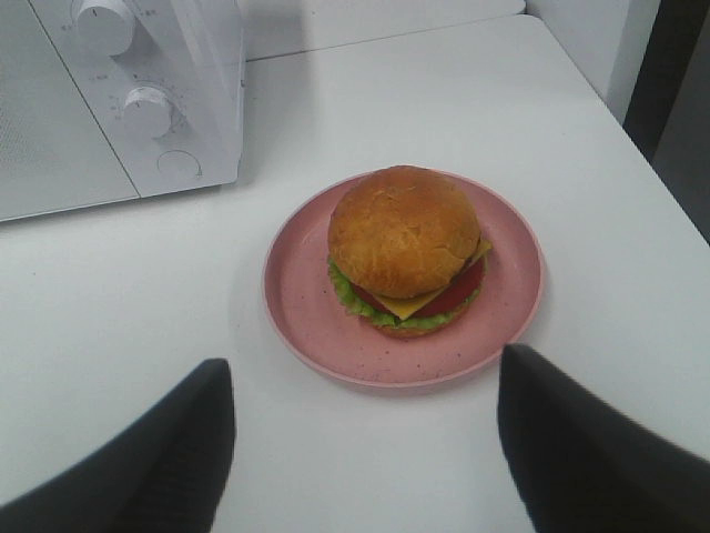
Prompt: To put the burger near (407, 249) where the microwave near (122, 91) is, should it go right or left in the photo?
A. left
B. right
Response: A

Prompt: Is the 17 cm opening of the gripper too small for the burger near (407, 249)?
A. Yes
B. No
Response: B

Prompt: Tell me the move, in the camera's own directions (left/right, up/down, forward/back), that brings the round button near (179, 166) to where the pink plate near (331, 341) is.
A. 13.8 cm to the right; 13.9 cm down; 9.0 cm back
B. 13.8 cm to the right; 13.9 cm up; 9.0 cm back
C. 13.8 cm to the left; 13.9 cm down; 9.0 cm back
D. 13.8 cm to the left; 13.9 cm up; 9.0 cm back
Response: A

Prompt: Is the round button near (179, 166) narrow enough to grasp if the fingers open to 8 cm?
A. No
B. Yes
Response: B

